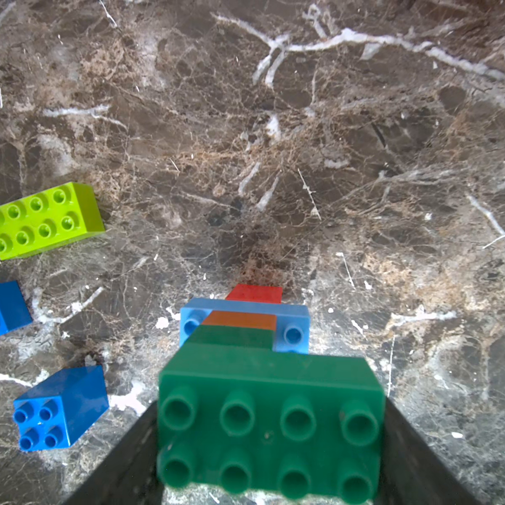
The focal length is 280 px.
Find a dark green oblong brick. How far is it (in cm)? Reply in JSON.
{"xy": [269, 380], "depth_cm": 7.9}
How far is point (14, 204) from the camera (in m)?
0.178
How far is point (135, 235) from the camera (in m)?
0.200
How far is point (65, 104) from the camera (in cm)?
19.5
